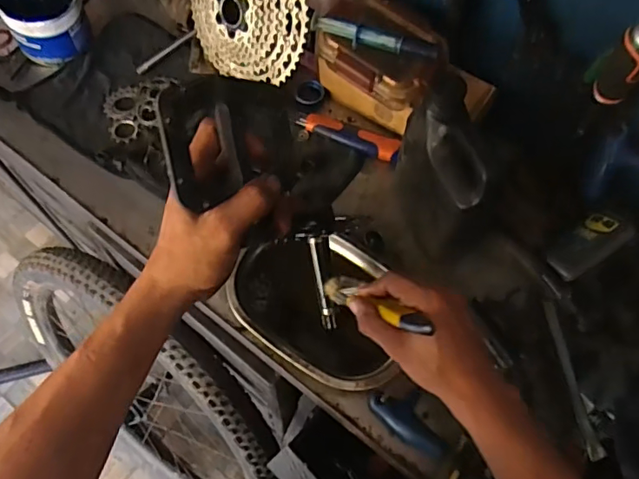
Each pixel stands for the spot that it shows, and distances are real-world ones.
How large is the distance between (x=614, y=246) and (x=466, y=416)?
309 mm

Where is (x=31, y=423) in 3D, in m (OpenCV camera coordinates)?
(-0.179, 0.115, 0.326)

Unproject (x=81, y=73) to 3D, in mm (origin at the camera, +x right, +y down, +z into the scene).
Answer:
(-327, -228, 718)

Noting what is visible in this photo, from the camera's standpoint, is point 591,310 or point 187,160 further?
point 591,310

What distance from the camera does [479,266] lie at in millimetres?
636

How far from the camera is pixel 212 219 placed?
1.189 ft

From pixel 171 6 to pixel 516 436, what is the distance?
697mm

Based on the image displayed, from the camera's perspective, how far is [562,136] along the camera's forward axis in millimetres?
617

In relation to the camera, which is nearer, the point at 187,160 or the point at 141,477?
the point at 187,160

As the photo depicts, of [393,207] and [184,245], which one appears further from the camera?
[393,207]

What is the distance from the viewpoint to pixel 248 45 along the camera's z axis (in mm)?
660

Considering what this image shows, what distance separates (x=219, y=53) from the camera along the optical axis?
0.70 meters

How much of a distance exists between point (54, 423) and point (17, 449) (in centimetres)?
2.3

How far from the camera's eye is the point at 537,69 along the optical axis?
0.55m

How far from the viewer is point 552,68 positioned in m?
0.54

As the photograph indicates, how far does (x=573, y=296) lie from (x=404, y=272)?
0.19 meters

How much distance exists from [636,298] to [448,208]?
0.27 m

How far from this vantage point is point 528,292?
610mm

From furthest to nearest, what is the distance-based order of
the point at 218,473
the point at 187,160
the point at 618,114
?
the point at 218,473
the point at 618,114
the point at 187,160

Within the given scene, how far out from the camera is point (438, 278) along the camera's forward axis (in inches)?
24.18

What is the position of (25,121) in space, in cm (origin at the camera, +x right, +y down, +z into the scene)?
(-39.1, -15.7, 69.7)

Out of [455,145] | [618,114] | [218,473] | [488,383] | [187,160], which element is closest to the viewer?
[187,160]

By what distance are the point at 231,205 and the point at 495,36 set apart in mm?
372
